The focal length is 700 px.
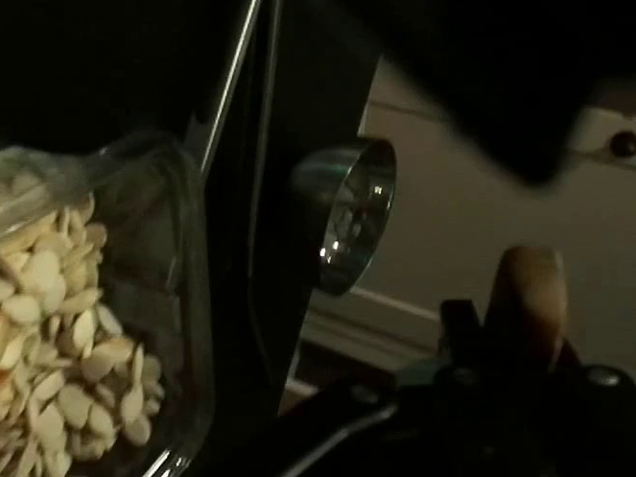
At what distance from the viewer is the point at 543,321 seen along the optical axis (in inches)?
5.22

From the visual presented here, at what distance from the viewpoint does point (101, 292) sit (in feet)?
1.07

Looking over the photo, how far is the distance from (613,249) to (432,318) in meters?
0.58

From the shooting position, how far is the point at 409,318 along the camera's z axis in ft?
7.16

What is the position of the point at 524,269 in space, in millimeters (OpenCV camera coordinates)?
(40, 6, 134)

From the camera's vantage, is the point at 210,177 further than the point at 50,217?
Yes

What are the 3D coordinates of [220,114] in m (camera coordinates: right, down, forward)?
(-0.050, -0.064, 0.374)

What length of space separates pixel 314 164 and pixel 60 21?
0.698 ft

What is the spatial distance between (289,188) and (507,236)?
5.100 ft

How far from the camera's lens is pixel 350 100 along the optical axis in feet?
1.88

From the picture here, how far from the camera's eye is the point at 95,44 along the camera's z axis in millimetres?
315

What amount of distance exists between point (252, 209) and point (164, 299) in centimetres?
12.3

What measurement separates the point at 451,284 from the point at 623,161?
59.9cm

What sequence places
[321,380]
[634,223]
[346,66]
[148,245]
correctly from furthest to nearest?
[321,380] → [634,223] → [346,66] → [148,245]

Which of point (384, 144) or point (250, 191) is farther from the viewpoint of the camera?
point (384, 144)

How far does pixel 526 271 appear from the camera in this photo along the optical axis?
0.13 m

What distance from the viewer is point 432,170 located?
1994 millimetres

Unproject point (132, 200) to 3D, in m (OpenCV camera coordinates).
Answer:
(-0.077, -0.016, 0.302)

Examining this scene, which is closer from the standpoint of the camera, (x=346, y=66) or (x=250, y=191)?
(x=250, y=191)

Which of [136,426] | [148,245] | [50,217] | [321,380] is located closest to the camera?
[50,217]

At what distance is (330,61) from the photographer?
52.1 centimetres

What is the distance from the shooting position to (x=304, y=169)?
479 millimetres

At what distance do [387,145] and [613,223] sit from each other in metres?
1.46
